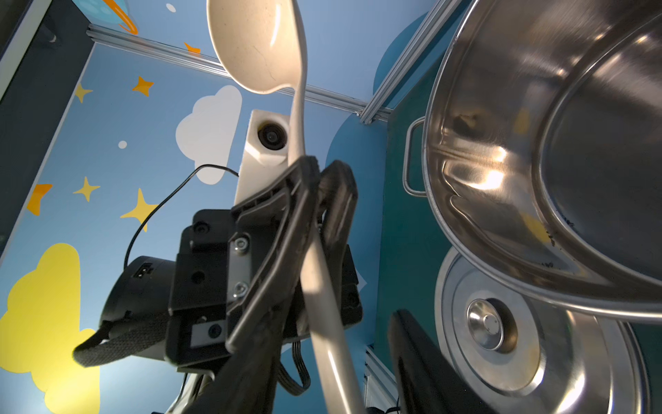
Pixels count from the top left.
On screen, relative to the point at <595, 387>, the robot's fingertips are higher.
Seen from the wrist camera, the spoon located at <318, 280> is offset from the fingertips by 0.2 in to the left.
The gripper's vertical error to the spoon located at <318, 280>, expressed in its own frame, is 0.8 in up.
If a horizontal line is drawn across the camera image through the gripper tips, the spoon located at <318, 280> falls above it.
